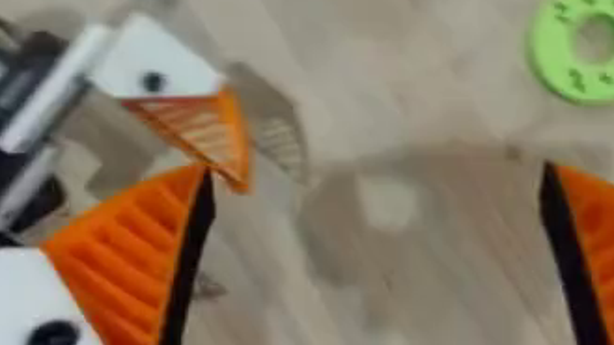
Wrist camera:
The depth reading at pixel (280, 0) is 504 mm.
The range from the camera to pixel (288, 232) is 511 mm.
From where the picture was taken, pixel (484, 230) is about 491 mm away.
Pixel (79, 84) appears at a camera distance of 337 mm.
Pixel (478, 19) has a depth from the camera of 485 mm.
